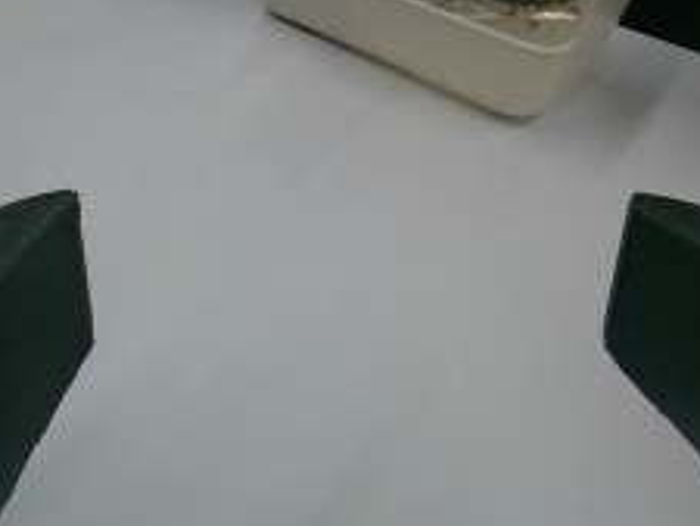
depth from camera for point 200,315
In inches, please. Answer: About 10.4 in
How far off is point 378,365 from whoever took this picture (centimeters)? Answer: About 26.3 cm
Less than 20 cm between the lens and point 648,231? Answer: Yes
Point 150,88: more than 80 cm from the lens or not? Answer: No
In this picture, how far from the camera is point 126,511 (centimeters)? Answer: About 20.2 cm
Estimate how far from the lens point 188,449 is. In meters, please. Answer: About 0.222 m
